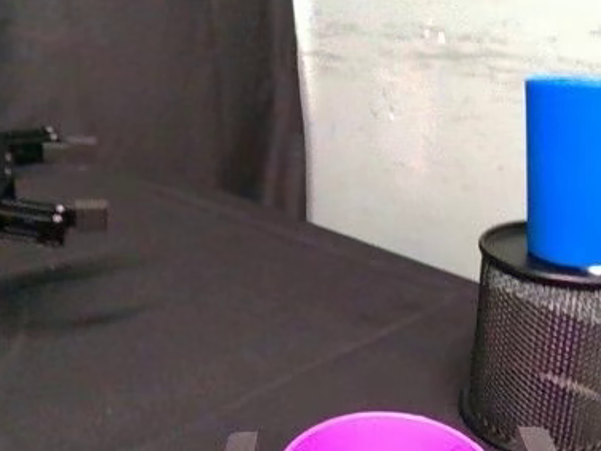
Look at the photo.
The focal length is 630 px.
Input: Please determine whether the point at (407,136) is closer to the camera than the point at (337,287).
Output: No.
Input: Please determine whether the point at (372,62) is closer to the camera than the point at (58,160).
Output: No.
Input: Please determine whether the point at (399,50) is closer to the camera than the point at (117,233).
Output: No.
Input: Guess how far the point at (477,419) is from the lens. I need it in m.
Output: 0.318 m.
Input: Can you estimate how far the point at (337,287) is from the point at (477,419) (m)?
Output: 0.199 m.
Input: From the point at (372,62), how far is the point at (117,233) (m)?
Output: 0.483 m.
